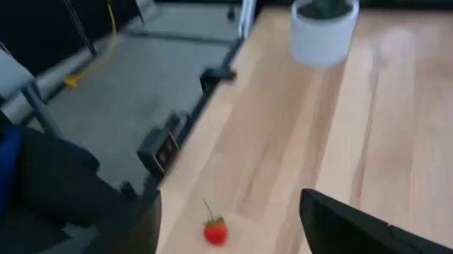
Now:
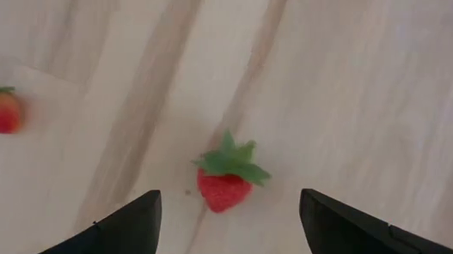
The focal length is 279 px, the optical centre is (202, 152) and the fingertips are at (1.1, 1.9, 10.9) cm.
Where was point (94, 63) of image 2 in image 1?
[263, 209]
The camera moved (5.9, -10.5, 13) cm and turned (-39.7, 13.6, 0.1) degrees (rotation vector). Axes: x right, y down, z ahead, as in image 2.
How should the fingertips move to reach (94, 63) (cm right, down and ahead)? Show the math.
Match in image 1: (263, 209)
Lens distortion: small
Without the rotation = (263, 209) rotated by (39.7, -13.6, -0.1) degrees = (196, 3)
Parallax in x = 196 - 94 = 102 px
Pixels from centre = 196 - 202 = -6 px
Depth = (focal length * move right - pixels from centre * move ahead) / parallax = (279 * 5.9 - (-6) * 13) / 102 = (1646.1 - (-78)) / 102 = 1724.1 / 102 = 16.9 cm
Right of the camera = (x - centre x) * depth / focal length = (94 - 202) * 16.9 / 279 = -6.5 cm
Down from the camera = (y - centre y) * depth / focal length = (63 - 152) * 16.9 / 279 = -5.4 cm
From the fingertips = (right, down, depth) - fingertips = (-6.5, -5.4, 16.9) - (1.1, 1.9, 10.9) = (-7.6, -7.3, 6.0) cm
Between the fingers? no
